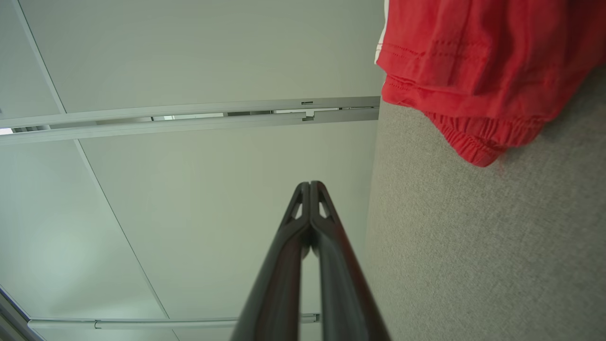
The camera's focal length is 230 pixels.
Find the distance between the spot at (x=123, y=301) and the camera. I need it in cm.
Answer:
Close to 99.4 cm.
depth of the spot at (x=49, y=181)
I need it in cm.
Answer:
About 71.6 cm from the camera.
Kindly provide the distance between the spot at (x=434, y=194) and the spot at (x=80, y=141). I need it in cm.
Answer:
Roughly 89.7 cm in a straight line.
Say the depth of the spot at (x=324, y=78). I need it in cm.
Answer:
61.5 cm or so.
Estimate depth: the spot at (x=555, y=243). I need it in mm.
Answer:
Its depth is about 128 mm.
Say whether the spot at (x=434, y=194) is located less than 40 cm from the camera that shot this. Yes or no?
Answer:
yes
